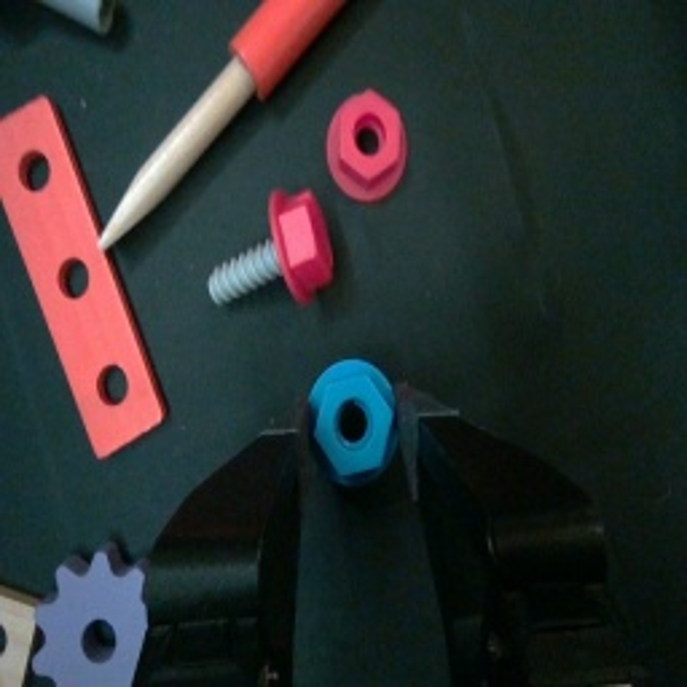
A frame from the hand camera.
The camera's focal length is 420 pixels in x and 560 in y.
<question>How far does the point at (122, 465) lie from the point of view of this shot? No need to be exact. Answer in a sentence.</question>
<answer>From the look of it, the point at (122, 465) is 15 centimetres from the camera.</answer>
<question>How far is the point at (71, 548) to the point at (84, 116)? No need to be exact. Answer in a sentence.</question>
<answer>The point at (71, 548) and the point at (84, 116) are 12 centimetres apart.</answer>
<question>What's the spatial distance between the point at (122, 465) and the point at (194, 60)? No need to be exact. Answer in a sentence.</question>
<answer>The Euclidean distance from the point at (122, 465) to the point at (194, 60) measures 11 centimetres.</answer>
